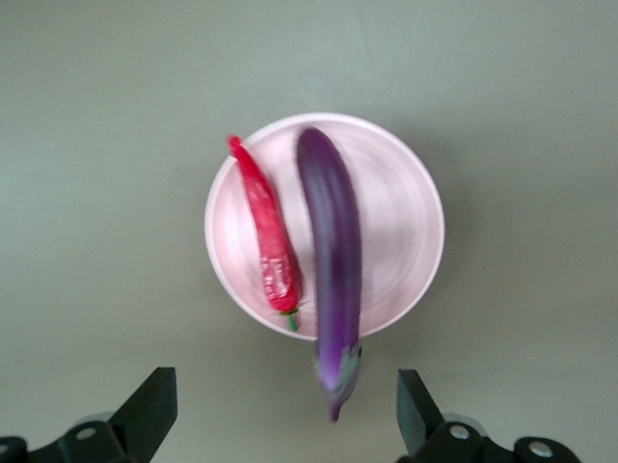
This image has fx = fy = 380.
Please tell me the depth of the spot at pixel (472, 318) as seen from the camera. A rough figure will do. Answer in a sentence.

I'd say 14 in.

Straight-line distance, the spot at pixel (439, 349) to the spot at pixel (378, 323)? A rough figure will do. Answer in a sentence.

They're about 3 in apart.

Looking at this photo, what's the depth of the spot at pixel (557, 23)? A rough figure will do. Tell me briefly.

11 in.

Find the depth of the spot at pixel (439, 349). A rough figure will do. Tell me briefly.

14 in.

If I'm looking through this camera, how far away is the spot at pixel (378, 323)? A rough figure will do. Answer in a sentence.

I'd estimate 13 in.

